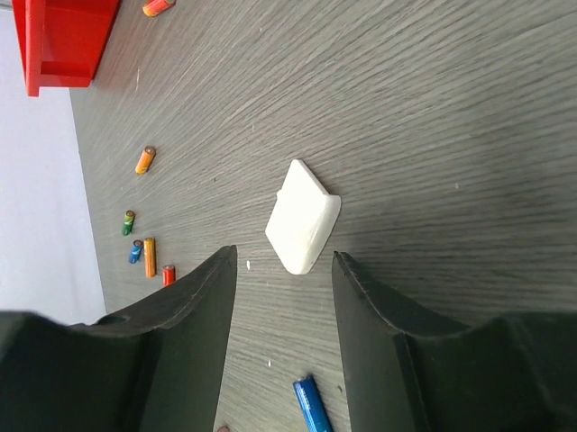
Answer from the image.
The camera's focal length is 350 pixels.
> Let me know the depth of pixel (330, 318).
0.167 meters.
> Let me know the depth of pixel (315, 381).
0.182 meters.
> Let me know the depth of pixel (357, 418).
0.096 meters.
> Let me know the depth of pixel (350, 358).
0.107 meters.
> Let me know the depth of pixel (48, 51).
0.387 meters.
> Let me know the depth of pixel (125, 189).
0.432 meters.
